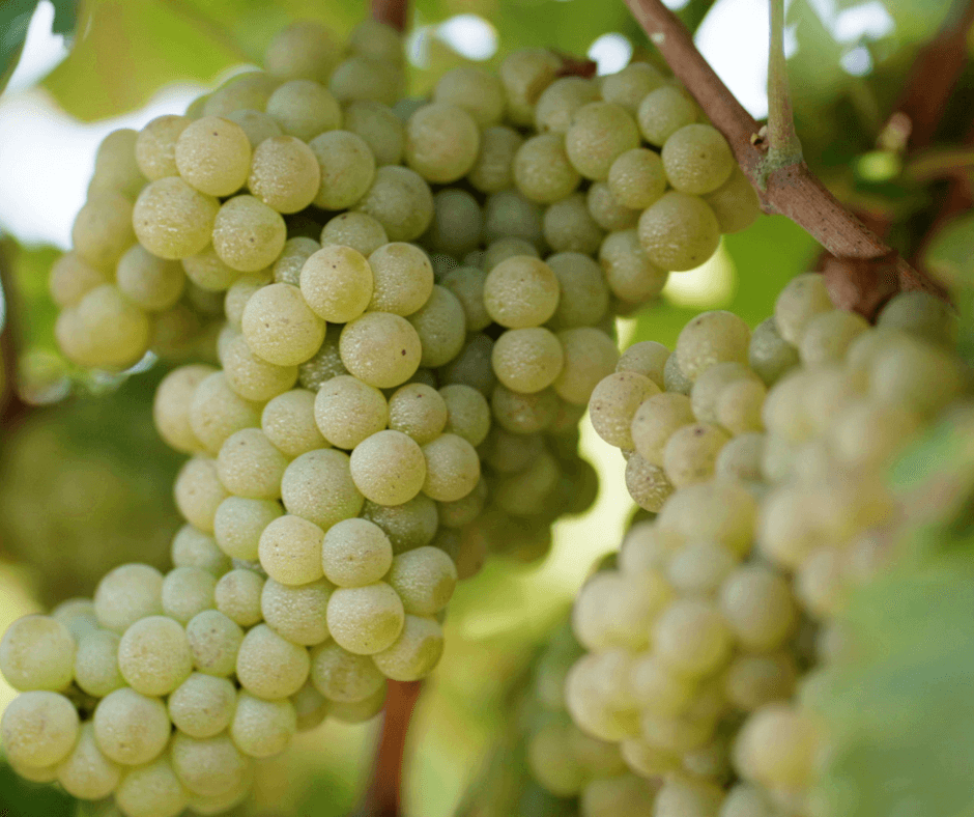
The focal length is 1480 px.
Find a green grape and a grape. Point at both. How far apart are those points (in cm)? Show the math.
Green grape: pixel (679, 231), depth ≈ 27.1 cm
Grape: pixel (173, 219), depth ≈ 26.4 cm
Offset in the image plane ≈ 9.1 cm
Depth offset = 27.1 - 26.4 = 0.7 cm
Total distance = sqrt(offset in the image plane^2 + depth offset^2) = sqrt(9.1^2 + 0.7^2) = 9.1 cm
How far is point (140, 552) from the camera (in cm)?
35.8
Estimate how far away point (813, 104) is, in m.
0.348
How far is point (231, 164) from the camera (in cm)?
26.1
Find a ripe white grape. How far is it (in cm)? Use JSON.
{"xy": [365, 618], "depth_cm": 25.1}
